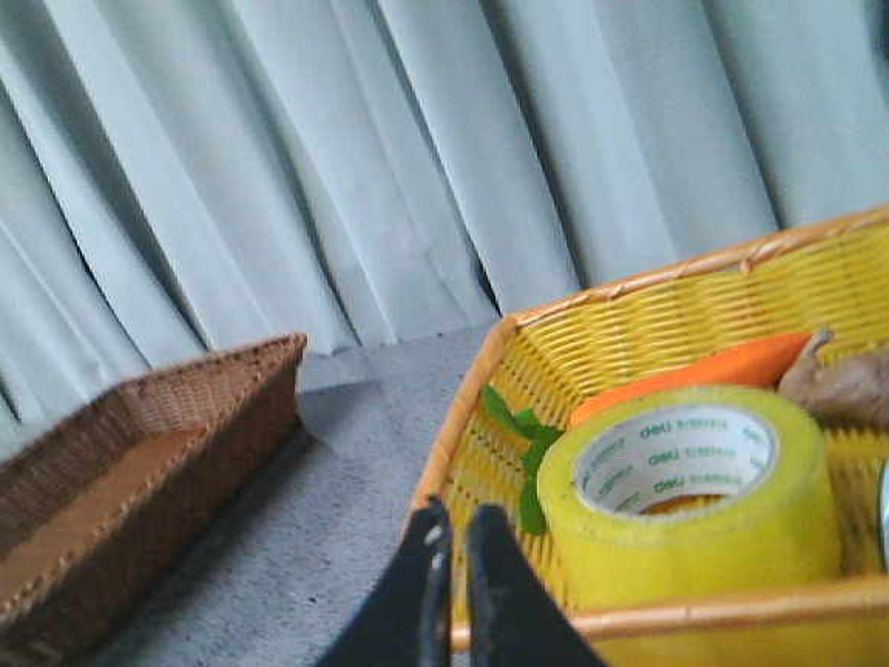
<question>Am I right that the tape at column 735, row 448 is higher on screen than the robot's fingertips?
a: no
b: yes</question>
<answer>b</answer>
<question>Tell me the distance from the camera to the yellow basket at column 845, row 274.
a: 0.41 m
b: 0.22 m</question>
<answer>a</answer>
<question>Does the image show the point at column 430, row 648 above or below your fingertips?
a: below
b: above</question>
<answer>a</answer>
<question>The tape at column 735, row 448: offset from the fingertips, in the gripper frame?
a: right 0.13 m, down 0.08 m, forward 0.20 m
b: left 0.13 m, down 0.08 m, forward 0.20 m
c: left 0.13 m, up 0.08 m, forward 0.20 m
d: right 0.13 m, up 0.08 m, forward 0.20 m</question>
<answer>a</answer>
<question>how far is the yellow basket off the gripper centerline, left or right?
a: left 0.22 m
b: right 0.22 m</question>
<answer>b</answer>
